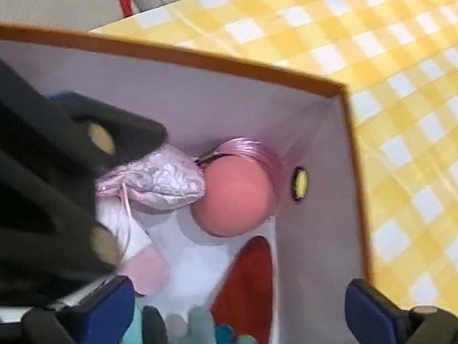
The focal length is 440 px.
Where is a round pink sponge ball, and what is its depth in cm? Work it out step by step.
Pixel: (236, 202)
Edge pixels: (222, 236), (250, 159)
Size in the image = sqrt((250 - 222)^2 + (236 - 159)^2) = 82 px
Real size ≈ 5.1 cm
Depth = focal length * real size / size in the image = 440 * 5.1 / 82 = 27.4 cm
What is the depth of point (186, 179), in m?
0.24
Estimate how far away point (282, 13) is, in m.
0.40
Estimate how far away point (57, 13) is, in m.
0.33
